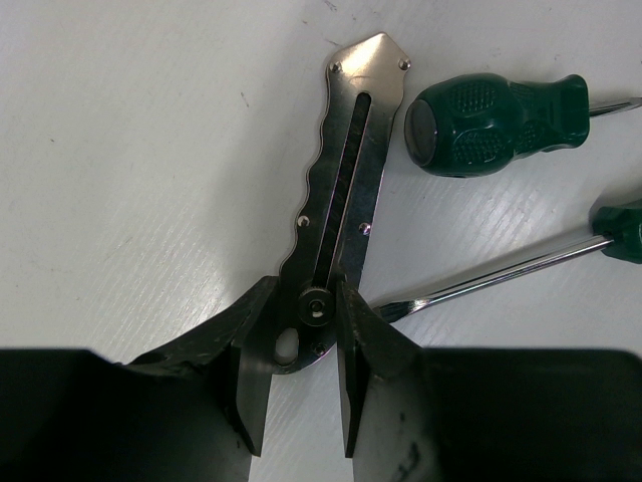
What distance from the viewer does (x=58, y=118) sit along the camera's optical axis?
142mm

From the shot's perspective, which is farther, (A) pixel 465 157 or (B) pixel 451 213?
(B) pixel 451 213

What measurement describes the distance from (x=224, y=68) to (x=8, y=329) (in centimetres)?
12.9

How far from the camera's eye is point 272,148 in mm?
148

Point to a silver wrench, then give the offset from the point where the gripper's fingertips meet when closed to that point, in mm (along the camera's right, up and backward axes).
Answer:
[346, 171], offset (16, 44, 1)

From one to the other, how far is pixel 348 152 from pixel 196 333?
0.09 m

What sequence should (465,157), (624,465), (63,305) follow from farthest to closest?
(63,305), (465,157), (624,465)

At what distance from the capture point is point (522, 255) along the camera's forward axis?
0.524ft

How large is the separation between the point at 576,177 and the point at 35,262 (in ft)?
0.70

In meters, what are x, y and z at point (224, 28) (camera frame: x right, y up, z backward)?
(-0.035, 0.078, -0.142)

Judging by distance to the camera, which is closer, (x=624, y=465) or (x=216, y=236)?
(x=624, y=465)

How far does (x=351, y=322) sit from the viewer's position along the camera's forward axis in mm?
98

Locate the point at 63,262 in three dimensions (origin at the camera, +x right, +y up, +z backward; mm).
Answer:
(-98, -7, -149)

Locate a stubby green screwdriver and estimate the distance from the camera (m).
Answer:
(492, 123), 0.122 m

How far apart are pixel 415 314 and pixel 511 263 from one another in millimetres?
44

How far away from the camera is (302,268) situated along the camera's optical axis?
5.98 inches

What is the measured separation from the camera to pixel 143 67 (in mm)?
142

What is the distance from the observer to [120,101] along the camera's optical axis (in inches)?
5.61

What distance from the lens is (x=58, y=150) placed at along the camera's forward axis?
0.470 feet
